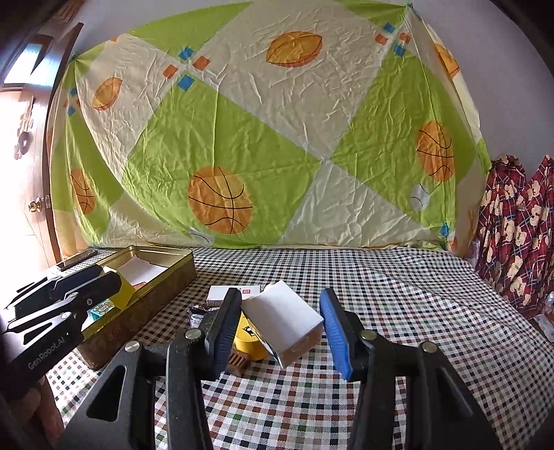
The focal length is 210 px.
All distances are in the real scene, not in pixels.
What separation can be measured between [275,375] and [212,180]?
40.5 cm

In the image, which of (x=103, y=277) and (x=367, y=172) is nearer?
(x=103, y=277)

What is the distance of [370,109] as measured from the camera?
388 mm

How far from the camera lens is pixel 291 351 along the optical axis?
97 millimetres

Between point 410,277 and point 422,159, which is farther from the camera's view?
point 422,159

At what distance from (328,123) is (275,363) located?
1.469 ft

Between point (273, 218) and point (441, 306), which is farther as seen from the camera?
point (273, 218)

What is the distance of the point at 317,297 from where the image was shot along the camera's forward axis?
31.5cm

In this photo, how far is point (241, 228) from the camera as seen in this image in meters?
0.48

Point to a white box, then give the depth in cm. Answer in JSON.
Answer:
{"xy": [281, 320], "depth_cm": 10.5}

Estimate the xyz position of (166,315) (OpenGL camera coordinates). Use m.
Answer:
(-0.166, -0.113, -0.265)

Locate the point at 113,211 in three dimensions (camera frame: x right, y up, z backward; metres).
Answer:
(-0.501, 0.081, -0.492)

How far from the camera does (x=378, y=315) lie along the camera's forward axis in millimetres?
260

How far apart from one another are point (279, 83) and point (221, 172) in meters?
0.24

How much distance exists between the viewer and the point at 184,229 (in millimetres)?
504

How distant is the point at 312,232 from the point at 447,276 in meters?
0.32

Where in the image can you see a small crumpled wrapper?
[197,313]

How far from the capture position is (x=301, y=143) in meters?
0.42

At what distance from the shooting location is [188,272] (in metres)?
0.36

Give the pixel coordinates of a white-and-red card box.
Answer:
(219,294)
